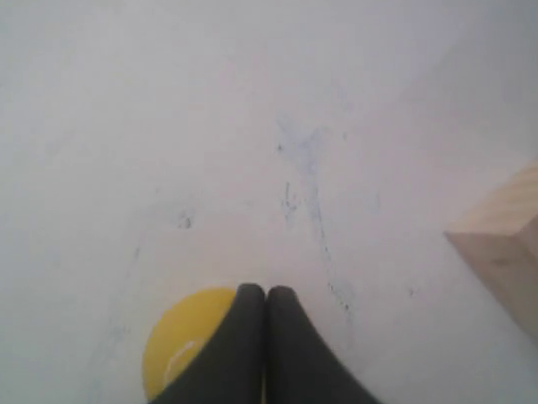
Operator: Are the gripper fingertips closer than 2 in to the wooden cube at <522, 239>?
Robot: no
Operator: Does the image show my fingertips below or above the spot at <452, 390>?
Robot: above
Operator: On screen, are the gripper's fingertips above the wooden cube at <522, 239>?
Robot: no
